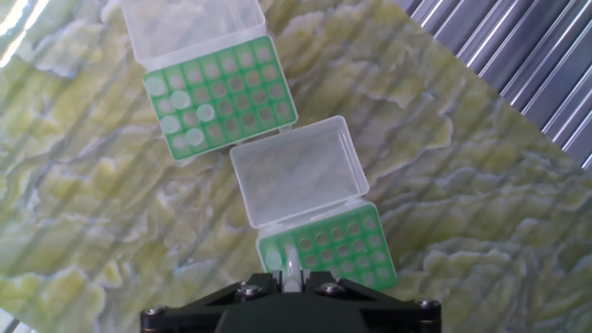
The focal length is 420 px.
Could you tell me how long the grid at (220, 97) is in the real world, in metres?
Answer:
Around 0.120m
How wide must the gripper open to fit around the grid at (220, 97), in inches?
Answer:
Around 3.3in
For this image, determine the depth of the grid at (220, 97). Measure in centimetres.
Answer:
Around 38.5cm
